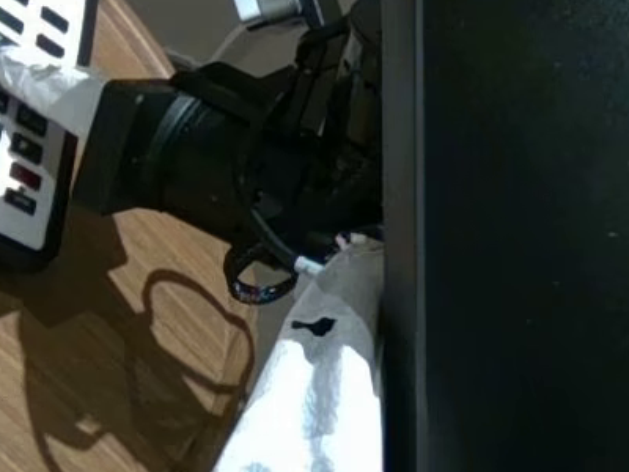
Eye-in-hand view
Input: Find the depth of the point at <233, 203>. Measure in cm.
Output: 43.7 centimeters
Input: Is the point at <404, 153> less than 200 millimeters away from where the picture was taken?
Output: yes
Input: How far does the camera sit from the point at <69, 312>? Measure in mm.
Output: 516 millimeters
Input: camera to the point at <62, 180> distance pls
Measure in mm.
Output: 503 millimeters
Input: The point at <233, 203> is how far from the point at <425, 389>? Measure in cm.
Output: 32.6 centimeters
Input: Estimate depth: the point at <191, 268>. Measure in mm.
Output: 604 millimeters
